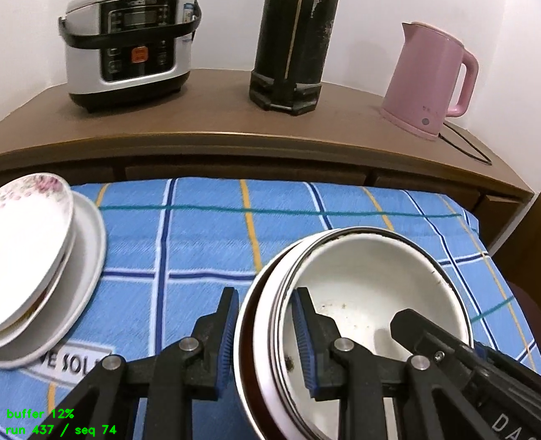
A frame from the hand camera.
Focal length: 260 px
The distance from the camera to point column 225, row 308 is 0.096 m.
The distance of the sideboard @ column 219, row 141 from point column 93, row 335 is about 0.232 m.
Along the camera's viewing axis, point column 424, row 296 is 0.123 m out.
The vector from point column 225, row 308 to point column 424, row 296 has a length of 0.109 m.
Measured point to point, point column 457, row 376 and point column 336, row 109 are 0.450 m apart.
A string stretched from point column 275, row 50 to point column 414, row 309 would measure 0.340 m.
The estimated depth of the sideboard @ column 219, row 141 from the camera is 0.280 m.
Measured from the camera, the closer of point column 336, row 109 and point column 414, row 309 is point column 414, row 309.
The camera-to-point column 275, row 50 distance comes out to 0.298 m.
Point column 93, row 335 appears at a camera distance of 0.135 m.
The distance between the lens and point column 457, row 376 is 0.066 m.
